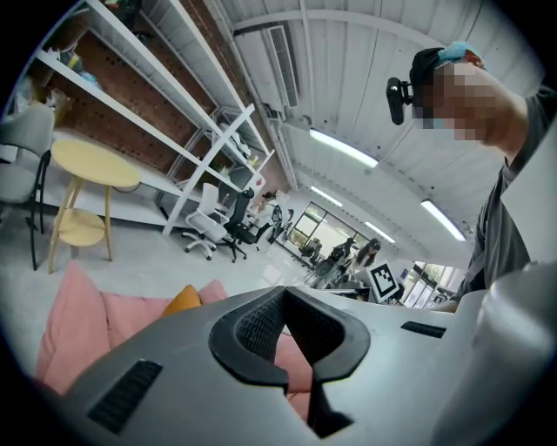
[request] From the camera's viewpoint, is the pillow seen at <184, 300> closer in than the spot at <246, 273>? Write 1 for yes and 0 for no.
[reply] 1
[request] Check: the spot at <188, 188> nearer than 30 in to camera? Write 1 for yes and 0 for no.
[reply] 0
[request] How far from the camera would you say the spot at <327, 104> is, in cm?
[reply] 158.7 cm
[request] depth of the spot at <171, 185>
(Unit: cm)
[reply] 129.9 cm
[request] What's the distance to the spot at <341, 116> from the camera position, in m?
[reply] 1.660 m
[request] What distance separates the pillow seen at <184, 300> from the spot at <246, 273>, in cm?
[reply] 174.0 cm
